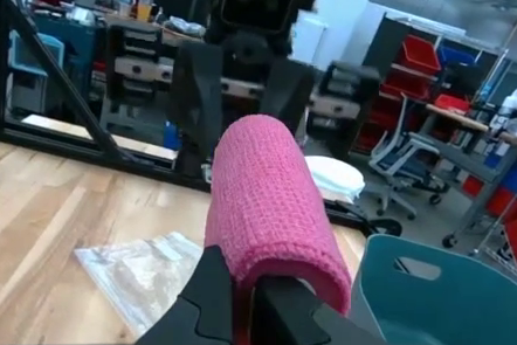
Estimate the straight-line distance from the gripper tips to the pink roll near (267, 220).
0.8 inches
